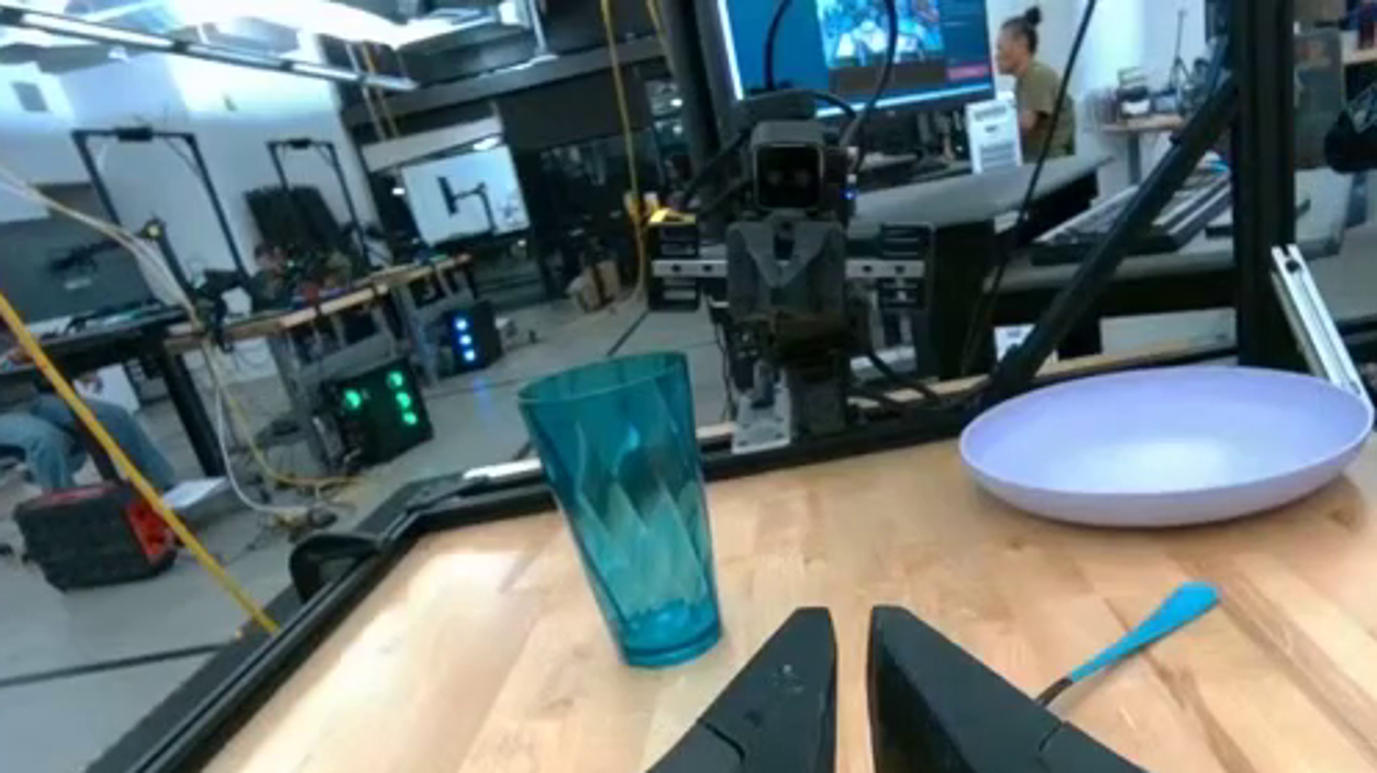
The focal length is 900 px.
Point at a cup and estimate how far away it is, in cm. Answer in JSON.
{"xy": [610, 411], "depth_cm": 43.9}
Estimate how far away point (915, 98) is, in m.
1.364
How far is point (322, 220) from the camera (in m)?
4.971
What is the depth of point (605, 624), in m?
0.507
